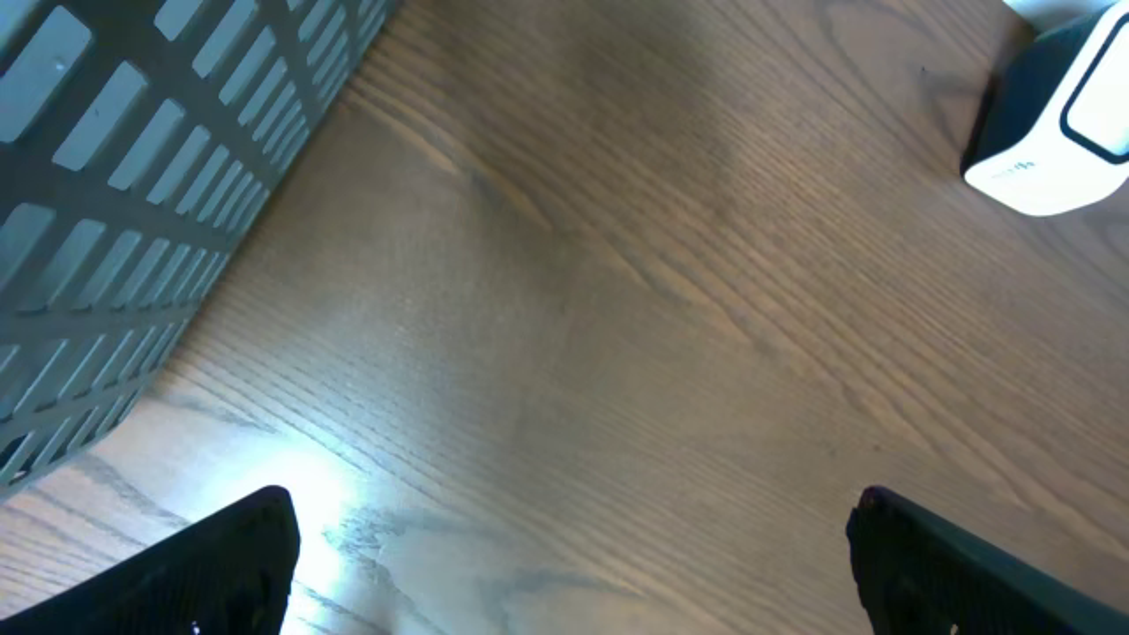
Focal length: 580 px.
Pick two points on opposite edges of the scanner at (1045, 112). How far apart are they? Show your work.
True span ≈ 13.2 cm
Edge pixels: (1045, 34), (1045, 216)
Span in pixels = 216 − 34 = 182 px
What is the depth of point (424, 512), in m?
0.347
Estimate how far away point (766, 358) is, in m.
0.401
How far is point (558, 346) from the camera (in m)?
0.367
